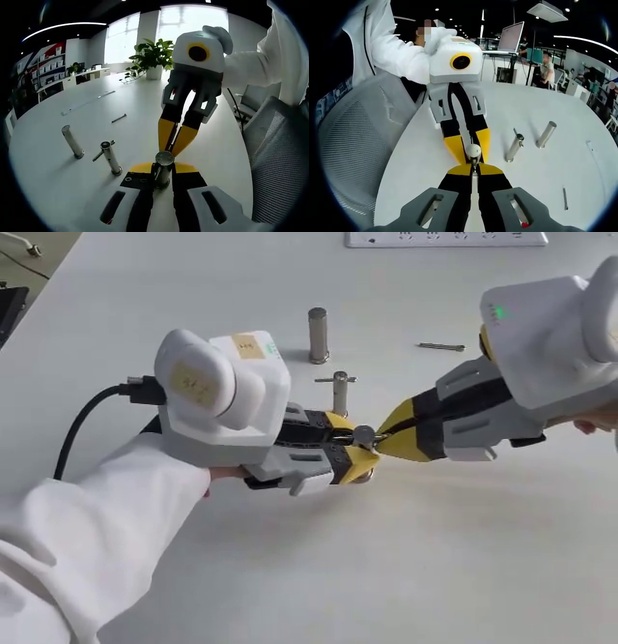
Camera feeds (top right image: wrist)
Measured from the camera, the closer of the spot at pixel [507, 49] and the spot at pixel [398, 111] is the spot at pixel [398, 111].
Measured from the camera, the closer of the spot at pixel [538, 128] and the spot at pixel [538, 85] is the spot at pixel [538, 128].
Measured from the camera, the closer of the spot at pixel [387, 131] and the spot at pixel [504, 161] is the spot at pixel [504, 161].
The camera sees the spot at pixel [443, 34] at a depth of 10.3 centimetres.
